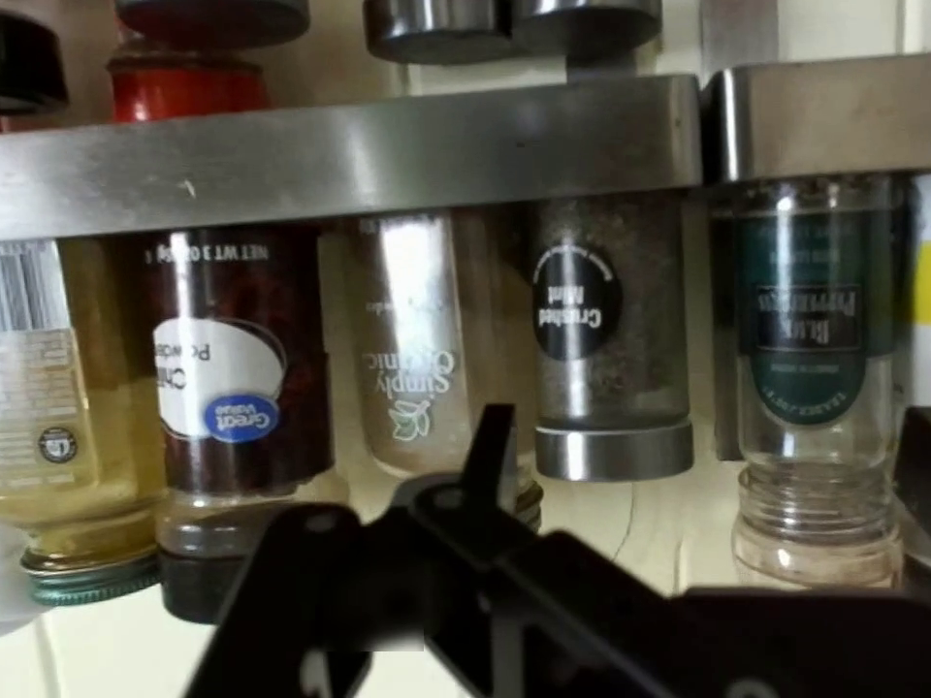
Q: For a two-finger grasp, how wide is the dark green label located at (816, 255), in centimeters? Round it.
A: About 4 centimeters.
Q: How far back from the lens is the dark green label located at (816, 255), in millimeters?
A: About 184 millimeters.
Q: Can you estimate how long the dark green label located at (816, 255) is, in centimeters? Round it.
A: About 6 centimeters.
